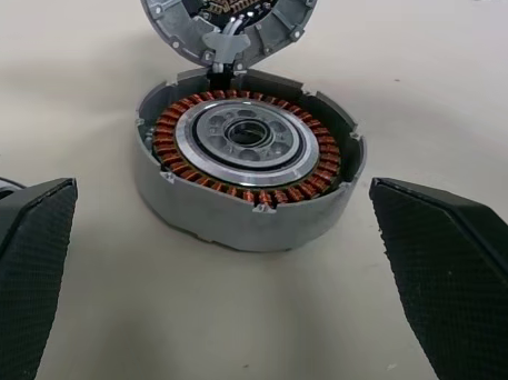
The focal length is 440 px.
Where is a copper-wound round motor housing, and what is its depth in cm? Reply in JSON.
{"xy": [236, 212], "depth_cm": 15.1}
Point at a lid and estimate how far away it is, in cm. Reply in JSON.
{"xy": [221, 10], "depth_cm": 20.7}
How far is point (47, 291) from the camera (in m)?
0.084
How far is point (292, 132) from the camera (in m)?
0.184
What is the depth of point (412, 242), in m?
0.086
